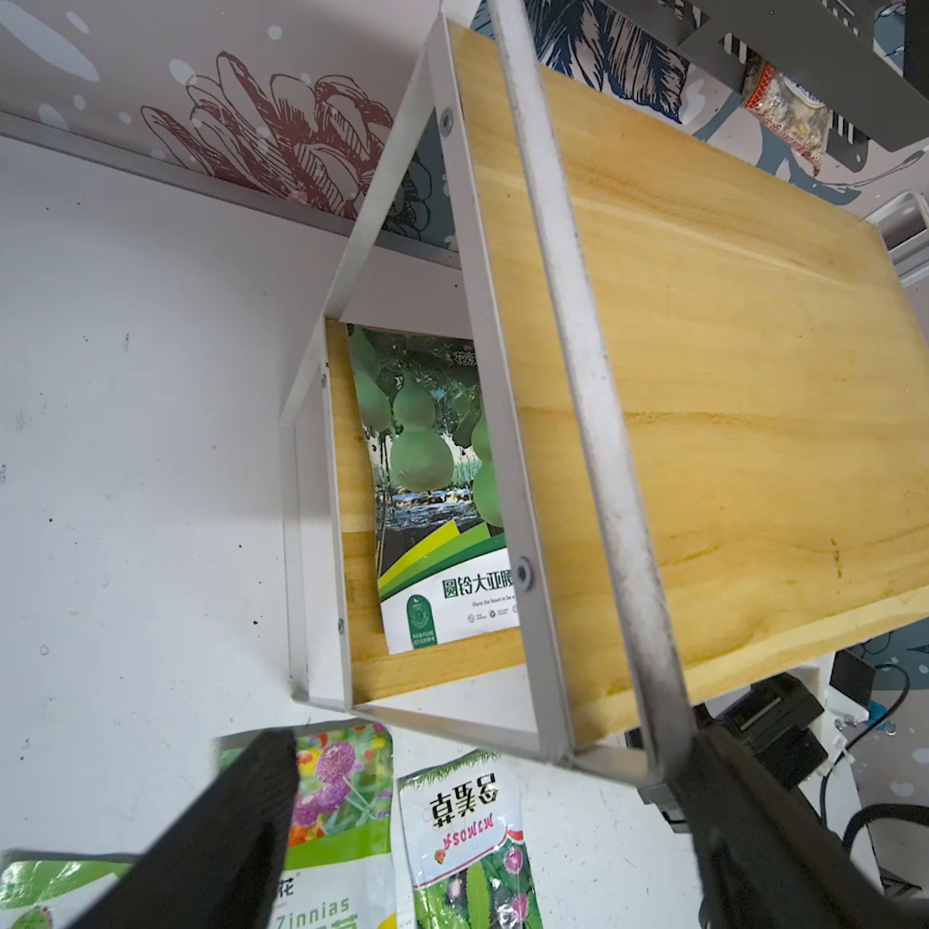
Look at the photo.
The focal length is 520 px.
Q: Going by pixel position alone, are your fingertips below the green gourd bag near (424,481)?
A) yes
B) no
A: A) yes
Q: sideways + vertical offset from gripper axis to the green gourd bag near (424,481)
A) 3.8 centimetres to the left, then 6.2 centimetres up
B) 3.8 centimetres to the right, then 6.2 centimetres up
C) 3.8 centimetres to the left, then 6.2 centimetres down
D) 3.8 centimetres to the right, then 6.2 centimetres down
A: C) 3.8 centimetres to the left, then 6.2 centimetres down
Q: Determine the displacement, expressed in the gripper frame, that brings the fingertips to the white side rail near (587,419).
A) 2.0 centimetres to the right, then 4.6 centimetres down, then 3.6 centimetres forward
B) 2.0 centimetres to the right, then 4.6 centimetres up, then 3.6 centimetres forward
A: B) 2.0 centimetres to the right, then 4.6 centimetres up, then 3.6 centimetres forward
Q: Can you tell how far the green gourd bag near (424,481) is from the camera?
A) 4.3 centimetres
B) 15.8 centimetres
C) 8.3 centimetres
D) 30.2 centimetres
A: D) 30.2 centimetres
